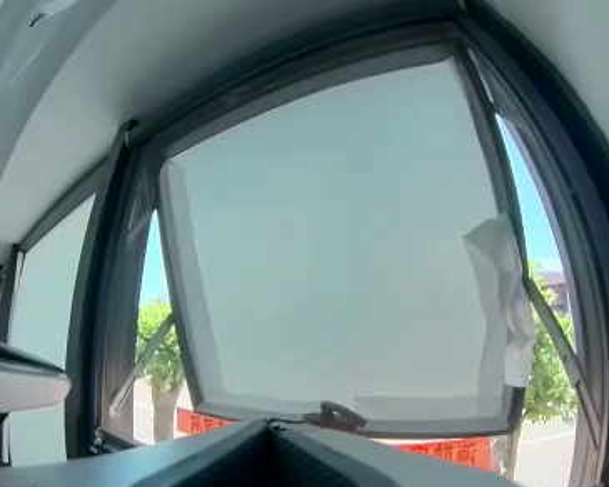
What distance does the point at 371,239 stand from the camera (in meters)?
0.502

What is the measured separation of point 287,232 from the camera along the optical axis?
1.827 ft

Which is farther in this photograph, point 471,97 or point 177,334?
point 177,334

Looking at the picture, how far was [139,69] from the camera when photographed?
0.505m

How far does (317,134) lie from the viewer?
55.1 cm

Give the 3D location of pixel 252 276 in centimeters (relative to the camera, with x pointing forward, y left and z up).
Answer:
(57.7, 12.1, -7.5)

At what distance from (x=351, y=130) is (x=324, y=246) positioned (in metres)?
0.251

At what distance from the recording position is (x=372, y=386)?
1.560 ft

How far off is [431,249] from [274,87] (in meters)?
0.451

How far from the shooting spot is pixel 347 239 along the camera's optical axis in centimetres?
51.6

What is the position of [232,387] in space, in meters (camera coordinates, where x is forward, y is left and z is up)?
(0.579, 0.186, -0.383)

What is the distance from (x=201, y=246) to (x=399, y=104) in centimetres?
56.8

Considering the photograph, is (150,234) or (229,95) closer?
(229,95)

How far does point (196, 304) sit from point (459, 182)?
26.49 inches

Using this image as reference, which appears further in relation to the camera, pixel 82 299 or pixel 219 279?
pixel 219 279

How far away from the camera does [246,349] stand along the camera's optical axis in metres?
0.572

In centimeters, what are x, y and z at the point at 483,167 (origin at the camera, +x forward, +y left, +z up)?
(44.1, -33.9, 15.2)

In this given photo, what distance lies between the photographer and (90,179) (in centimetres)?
74.8

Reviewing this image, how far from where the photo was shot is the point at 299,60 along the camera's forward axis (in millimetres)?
453

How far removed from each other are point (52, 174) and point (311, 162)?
3.370 feet

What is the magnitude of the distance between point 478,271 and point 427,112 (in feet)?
1.051
